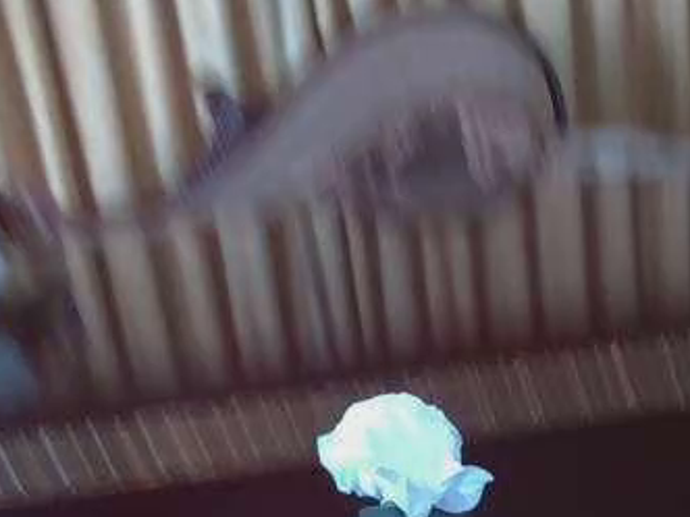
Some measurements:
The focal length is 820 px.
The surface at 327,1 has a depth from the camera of 241.0 centimeters.
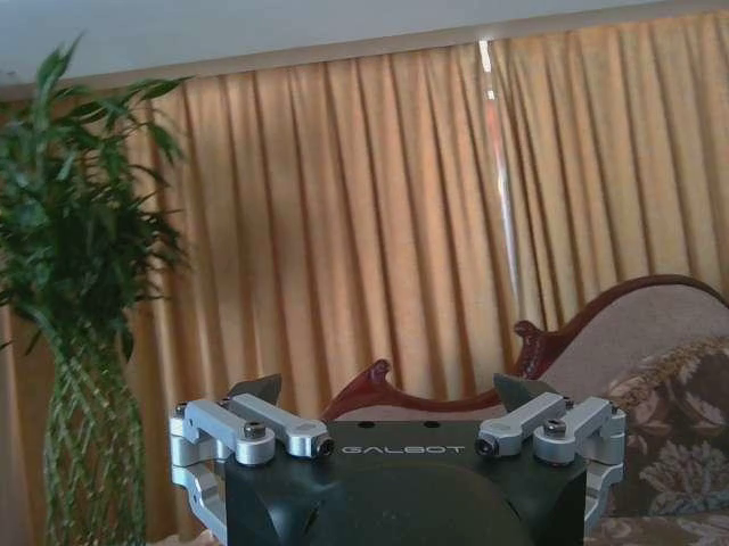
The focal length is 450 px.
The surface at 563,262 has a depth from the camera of 225.2 centimeters.
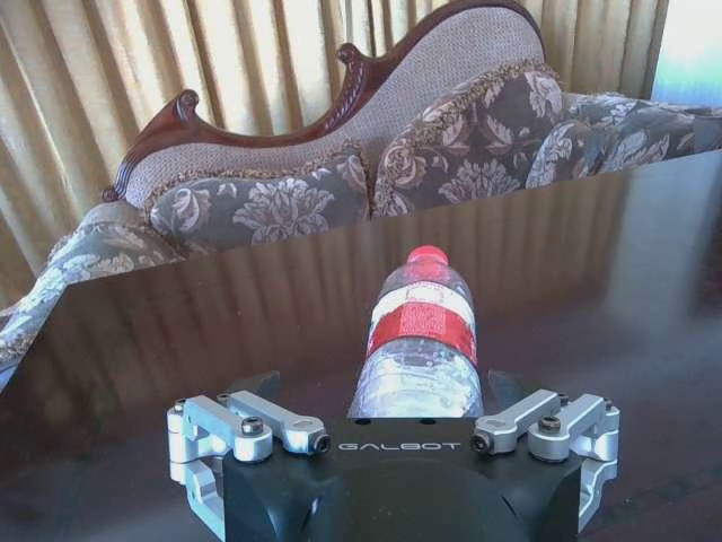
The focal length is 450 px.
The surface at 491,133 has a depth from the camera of 148.2 centimeters.
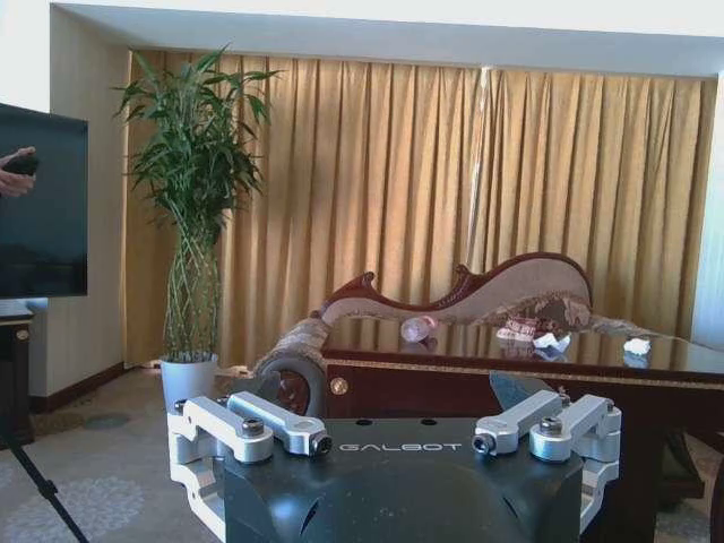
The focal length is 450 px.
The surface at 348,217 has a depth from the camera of 324.8 centimeters.
